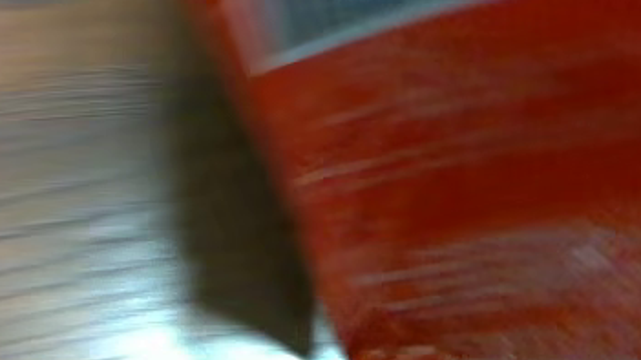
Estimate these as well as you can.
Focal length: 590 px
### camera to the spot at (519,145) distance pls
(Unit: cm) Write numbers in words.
Ten centimetres.

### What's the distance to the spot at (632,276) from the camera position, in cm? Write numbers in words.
Ten centimetres.

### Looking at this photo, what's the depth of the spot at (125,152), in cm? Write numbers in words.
Ten centimetres.

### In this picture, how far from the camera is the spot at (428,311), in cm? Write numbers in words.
Ten centimetres.

